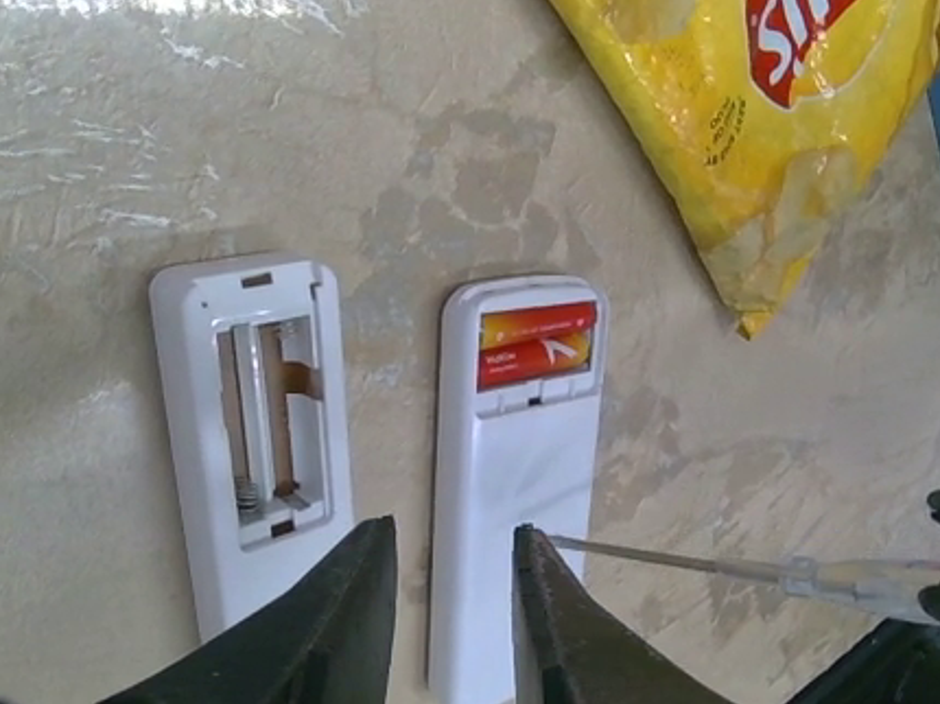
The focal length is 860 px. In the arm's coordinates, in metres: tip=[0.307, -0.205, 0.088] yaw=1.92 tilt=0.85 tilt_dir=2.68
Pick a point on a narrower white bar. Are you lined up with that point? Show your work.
Narrower white bar: pixel (256, 442)
Going straight down, the gripper lands at: (274, 437)
Error right in the picture ≈ -0.004 m
Error up in the picture ≈ -0.001 m
Picture right, in the arm's axes = (cos(yaw), sin(yaw)) = (cos(1.92), sin(1.92)) = (-0.342, 0.940)
Picture up, in the arm's axes = (-sin(yaw), cos(yaw)) = (-0.940, -0.342)
Move = error right · picture right + error up · picture up = -0.004 · (-0.342, 0.940) + (-0.001) · (-0.940, -0.342) = (0.002, -0.003) m
Goal = tip + move = (0.307, -0.205) + (0.002, -0.003) = (0.309, -0.208) m
Length of the move = √(0.002² + (-0.003)²) = 0.004 m
Lined up (within 0.02 m)? 0.004 < 0.02, so yes
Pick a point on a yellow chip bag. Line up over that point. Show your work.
Yellow chip bag: pixel (748, 44)
Going straight down, the gripper lands at: (274, 437)
Error right in the picture ≈ 0.154 m
Error up in the picture ≈ 0.096 m
Picture right, in the arm's axes = (cos(yaw), sin(yaw)) = (cos(1.92), sin(1.92)) = (-0.342, 0.940)
Picture up, in the arm's axes = (-sin(yaw), cos(yaw)) = (-0.940, -0.342)
Move = error right · picture right + error up · picture up = 0.154 · (-0.342, 0.940) + 0.096 · (-0.940, -0.342) = (-0.143, 0.112) m
Goal = tip + move = (0.307, -0.205) + (-0.143, 0.112) = (0.164, -0.093) m
Length of the move = √((-0.143)² + 0.112²) = 0.182 m
Lined up before the move (within 0.02 m)? 0.182 ≥ 0.02, so no
